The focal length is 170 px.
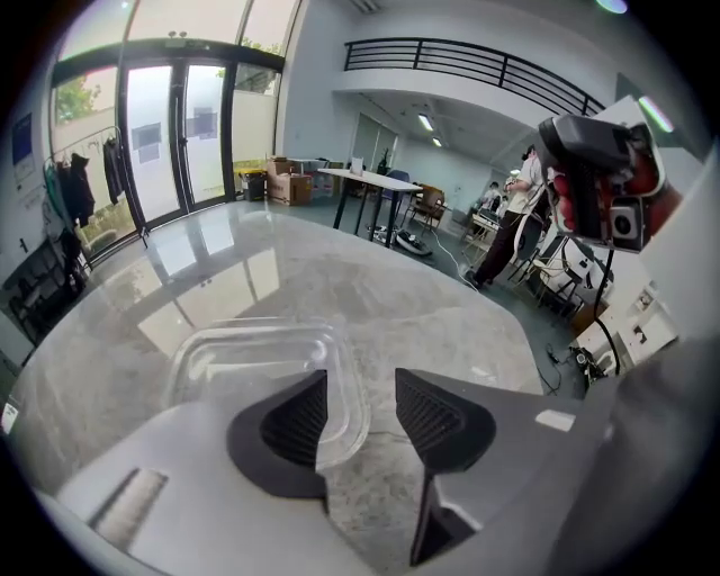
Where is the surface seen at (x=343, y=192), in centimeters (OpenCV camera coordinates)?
(-13.2, -82.0, 134.9)

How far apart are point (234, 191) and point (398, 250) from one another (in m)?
2.96

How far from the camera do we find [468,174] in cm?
506.8

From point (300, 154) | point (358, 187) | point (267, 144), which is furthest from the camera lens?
point (358, 187)

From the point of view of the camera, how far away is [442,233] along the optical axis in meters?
2.86

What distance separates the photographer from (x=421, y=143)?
511.0 cm

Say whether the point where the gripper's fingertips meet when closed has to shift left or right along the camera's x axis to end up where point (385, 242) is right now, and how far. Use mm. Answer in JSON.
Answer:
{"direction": "right", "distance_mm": 310}

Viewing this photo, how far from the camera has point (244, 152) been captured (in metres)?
2.09

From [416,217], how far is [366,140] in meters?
3.30

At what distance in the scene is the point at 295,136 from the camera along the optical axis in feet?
8.00

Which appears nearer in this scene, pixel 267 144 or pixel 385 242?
pixel 385 242

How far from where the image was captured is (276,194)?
258.3 cm

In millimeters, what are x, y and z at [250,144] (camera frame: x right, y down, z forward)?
(-1863, -2461, 2085)

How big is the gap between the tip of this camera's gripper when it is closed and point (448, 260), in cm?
221.8

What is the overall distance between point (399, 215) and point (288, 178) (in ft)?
6.75

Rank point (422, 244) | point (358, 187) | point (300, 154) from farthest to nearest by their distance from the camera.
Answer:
point (358, 187) > point (300, 154) > point (422, 244)

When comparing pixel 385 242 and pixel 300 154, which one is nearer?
pixel 385 242

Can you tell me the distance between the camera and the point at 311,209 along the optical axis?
256.6cm

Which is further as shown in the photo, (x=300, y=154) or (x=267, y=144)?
(x=300, y=154)

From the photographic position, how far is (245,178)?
7.231 ft

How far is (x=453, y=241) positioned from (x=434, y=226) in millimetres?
597

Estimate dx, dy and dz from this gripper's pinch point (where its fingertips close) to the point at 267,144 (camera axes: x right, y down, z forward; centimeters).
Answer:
(-168.7, -268.0, 221.4)

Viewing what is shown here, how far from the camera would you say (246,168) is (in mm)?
2296

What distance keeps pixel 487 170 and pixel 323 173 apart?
6.06 metres

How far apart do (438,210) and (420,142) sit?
189.53 inches

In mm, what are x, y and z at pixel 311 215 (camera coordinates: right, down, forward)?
(-720, -1089, 2386)
